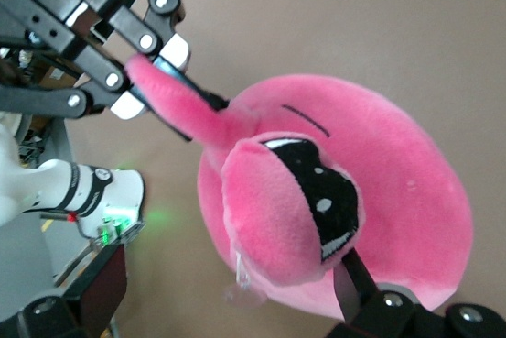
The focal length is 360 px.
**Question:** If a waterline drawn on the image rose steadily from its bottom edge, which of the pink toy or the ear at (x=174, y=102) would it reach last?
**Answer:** the ear

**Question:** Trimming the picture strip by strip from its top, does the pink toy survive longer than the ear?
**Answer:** yes

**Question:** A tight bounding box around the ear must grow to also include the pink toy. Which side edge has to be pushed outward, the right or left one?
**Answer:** right

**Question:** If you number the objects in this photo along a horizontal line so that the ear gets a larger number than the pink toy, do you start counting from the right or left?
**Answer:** right

